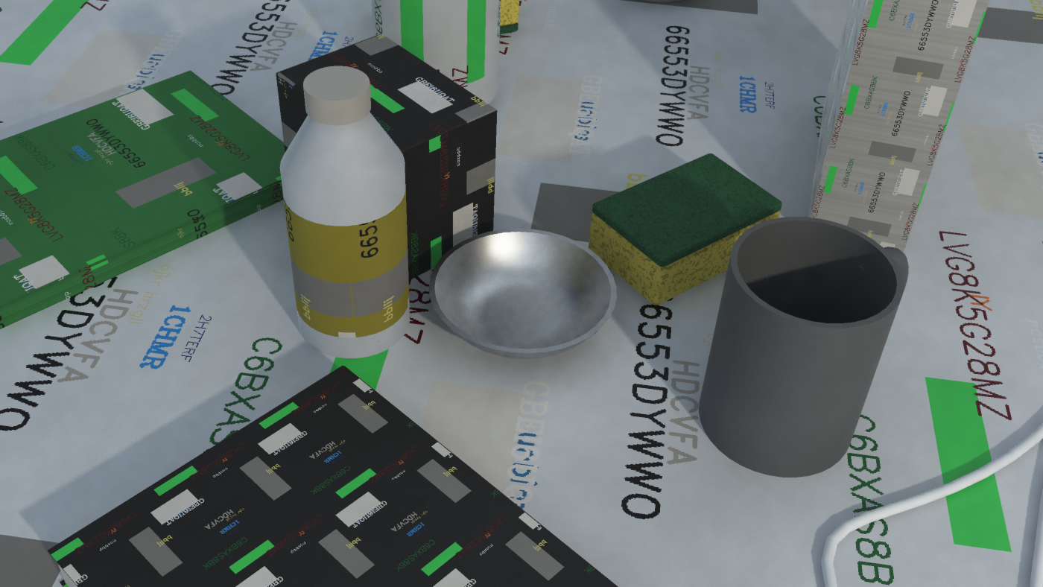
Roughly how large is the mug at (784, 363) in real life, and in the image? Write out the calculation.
Physical size: about 12.4 cm
Edge pixels: (748, 468), (834, 222)
Apparent size = sqrt((834 - 748)^2 + (468 - 222)^2) = 261 px
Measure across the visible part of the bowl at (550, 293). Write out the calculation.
Physical size: about 9.8 cm
Edge pixels: (430, 293), (616, 293)
Apparent size = 616 - 430 = 186 px
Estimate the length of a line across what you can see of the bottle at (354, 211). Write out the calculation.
Physical size: about 5.8 cm
Edge pixels: (286, 214), (406, 209)
Apparent size = sqrt((406 - 286)^2 + (214 - 209)^2) = 120 px
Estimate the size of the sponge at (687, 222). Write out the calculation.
Physical size: about 10.1 cm
Edge pixels: (605, 264), (759, 187)
Apparent size = sqrt((759 - 605)^2 + (264 - 187)^2) = 172 px
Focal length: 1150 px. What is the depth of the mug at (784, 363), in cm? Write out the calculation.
Distance from the camera = focal length * physical size / apparent size = 1150 * 12.4 / 261 = 54.6 cm
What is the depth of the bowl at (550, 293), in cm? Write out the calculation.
Distance from the camera = focal length * physical size / apparent size = 1150 * 9.8 / 186 = 60.6 cm
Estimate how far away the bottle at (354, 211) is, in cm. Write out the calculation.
Distance from the camera = focal length * physical size / apparent size = 1150 * 5.8 / 120 = 55.6 cm
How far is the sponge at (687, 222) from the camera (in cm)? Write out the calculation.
Distance from the camera = focal length * physical size / apparent size = 1150 * 10.1 / 172 = 67.5 cm
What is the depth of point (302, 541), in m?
0.482
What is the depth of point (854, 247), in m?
0.537
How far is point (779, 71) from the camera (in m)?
0.833
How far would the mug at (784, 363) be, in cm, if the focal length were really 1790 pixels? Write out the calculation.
Distance from the camera = focal length * physical size / apparent size = 1790 * 12.4 / 261 = 85.0 cm
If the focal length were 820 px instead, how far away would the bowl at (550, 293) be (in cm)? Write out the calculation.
Distance from the camera = focal length * physical size / apparent size = 820 * 9.8 / 186 = 43.2 cm
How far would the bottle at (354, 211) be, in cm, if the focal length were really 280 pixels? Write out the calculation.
Distance from the camera = focal length * physical size / apparent size = 280 * 5.8 / 120 = 13.5 cm
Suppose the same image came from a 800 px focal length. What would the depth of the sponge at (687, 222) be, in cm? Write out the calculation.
Distance from the camera = focal length * physical size / apparent size = 800 * 10.1 / 172 = 47.0 cm
